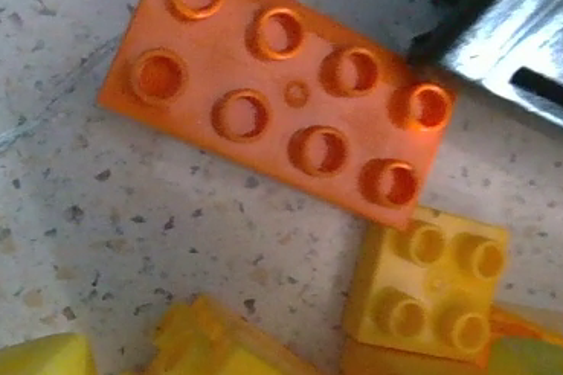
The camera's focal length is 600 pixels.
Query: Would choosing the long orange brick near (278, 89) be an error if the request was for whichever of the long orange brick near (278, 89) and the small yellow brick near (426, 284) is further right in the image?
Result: yes
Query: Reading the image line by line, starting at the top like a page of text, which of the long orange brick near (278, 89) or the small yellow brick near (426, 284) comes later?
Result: the small yellow brick
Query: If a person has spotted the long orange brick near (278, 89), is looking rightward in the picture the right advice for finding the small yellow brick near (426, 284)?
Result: yes
